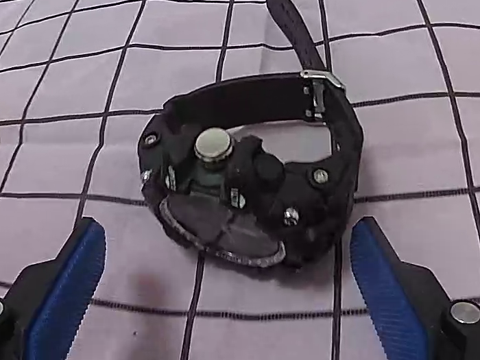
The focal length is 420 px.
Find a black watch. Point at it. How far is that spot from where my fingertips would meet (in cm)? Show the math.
Where the fingertips would meet: pixel (232, 242), depth ≈ 12.9 cm
Black watch: pixel (223, 196), depth ≈ 9.9 cm
Forward = object depth - fingertip depth = 9.9 - 12.9 = -3.0 cm
Right of the fingertips ≈ -0.2 cm
Down from the fingertips ≈ -2.0 cm
Distance = sqrt(forward^2 + right^2 + down^2) = sqrt((-3.0)^2 + (-0.2)^2 + (-2.0)^2) = 3.6 cm
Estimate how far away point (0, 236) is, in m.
0.153
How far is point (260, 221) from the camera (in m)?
0.102
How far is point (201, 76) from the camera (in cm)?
18.1
